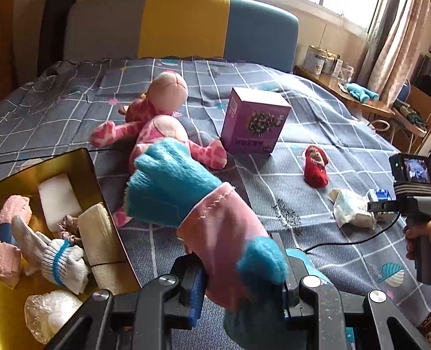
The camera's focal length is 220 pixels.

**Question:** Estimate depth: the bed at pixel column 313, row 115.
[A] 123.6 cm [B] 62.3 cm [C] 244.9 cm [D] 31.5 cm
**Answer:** [B] 62.3 cm

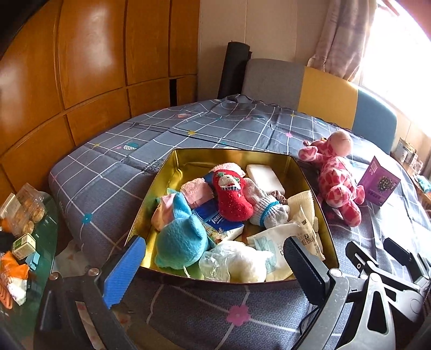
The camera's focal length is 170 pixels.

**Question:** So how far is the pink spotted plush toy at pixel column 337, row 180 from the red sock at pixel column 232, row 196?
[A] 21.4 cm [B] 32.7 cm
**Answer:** [A] 21.4 cm

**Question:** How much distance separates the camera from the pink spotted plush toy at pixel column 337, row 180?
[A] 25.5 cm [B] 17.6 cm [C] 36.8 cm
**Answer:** [A] 25.5 cm

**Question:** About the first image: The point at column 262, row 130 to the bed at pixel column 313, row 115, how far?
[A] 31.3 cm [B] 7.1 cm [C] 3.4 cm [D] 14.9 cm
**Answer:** [A] 31.3 cm

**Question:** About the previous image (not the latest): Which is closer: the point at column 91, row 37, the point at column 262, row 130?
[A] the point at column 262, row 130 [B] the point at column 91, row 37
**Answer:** [A] the point at column 262, row 130

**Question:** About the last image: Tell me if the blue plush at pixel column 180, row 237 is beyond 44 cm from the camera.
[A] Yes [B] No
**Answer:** [B] No

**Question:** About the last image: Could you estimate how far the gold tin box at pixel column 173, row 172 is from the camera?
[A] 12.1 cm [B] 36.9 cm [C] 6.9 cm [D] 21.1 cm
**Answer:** [B] 36.9 cm

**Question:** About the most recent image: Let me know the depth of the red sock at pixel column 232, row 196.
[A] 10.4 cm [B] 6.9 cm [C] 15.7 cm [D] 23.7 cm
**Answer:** [D] 23.7 cm

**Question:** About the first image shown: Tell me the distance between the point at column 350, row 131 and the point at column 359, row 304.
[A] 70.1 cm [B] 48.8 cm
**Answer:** [A] 70.1 cm

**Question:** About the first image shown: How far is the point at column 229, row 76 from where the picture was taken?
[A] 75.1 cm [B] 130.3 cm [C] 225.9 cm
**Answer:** [A] 75.1 cm

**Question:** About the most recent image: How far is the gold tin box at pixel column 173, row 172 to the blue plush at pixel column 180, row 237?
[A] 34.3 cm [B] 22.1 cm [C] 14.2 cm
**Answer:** [B] 22.1 cm

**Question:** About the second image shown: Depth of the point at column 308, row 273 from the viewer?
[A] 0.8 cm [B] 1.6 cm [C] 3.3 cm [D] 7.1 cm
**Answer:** [D] 7.1 cm

